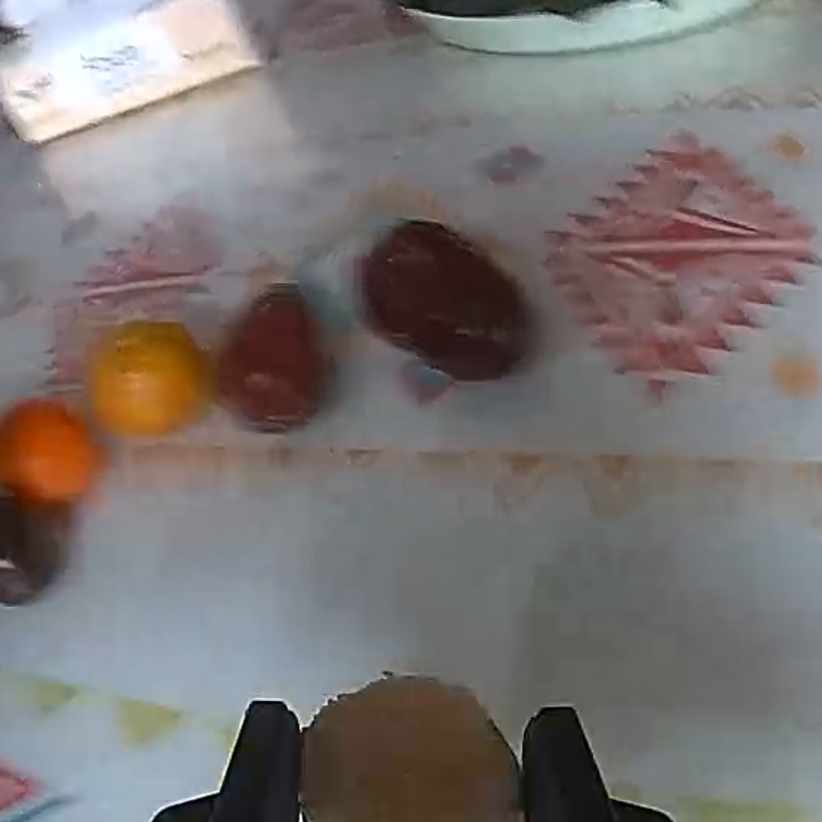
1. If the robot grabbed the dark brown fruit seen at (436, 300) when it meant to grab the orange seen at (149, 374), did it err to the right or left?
Right
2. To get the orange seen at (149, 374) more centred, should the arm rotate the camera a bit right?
No
